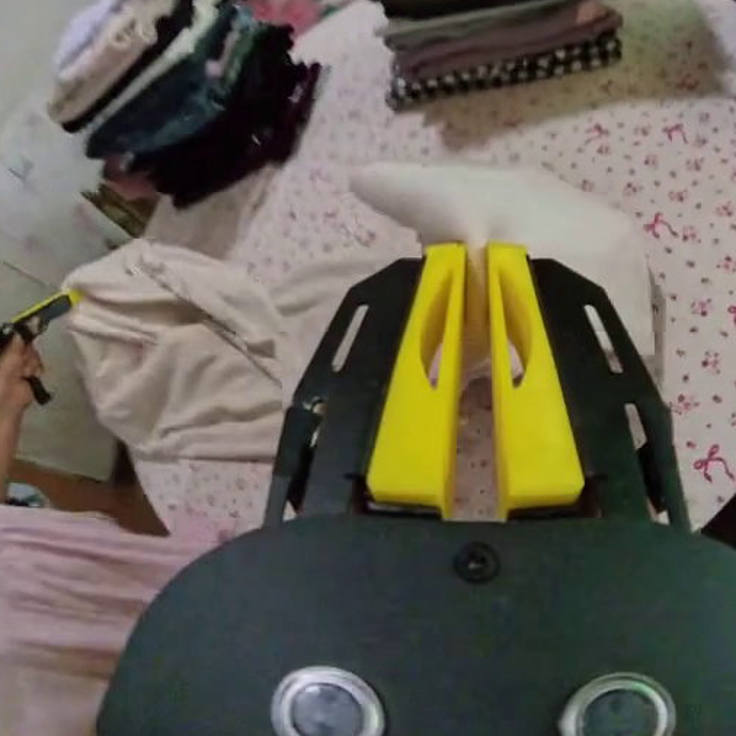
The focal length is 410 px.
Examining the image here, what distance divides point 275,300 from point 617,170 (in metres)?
0.458

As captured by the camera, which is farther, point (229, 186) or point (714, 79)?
point (229, 186)

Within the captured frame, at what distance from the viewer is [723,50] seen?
26.4 cm

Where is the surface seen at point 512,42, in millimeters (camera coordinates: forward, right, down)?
(389, 174, -419)

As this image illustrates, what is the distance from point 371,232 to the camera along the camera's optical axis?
1.680ft

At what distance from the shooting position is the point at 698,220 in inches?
10.97

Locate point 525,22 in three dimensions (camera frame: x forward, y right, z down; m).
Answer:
(0.364, 0.186, -0.437)

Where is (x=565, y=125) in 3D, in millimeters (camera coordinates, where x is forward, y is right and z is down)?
(384, 230, -284)

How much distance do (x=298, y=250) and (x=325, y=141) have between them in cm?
22.6

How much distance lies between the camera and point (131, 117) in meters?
0.615

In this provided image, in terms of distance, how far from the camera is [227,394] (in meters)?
0.543

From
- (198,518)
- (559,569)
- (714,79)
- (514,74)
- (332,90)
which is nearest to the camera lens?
(559,569)

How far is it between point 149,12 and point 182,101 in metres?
0.168

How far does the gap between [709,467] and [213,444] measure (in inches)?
22.28

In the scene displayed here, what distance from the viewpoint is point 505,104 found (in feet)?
1.457

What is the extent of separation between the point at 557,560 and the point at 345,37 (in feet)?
3.516

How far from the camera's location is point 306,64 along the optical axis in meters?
0.808

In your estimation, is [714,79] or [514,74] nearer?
[714,79]

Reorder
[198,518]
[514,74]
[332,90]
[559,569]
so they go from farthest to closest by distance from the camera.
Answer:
[332,90] → [198,518] → [514,74] → [559,569]

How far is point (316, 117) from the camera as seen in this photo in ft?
2.260

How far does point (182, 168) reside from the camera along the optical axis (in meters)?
0.753

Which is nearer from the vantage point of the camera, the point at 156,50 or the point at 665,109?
the point at 665,109

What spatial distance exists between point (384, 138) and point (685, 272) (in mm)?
471
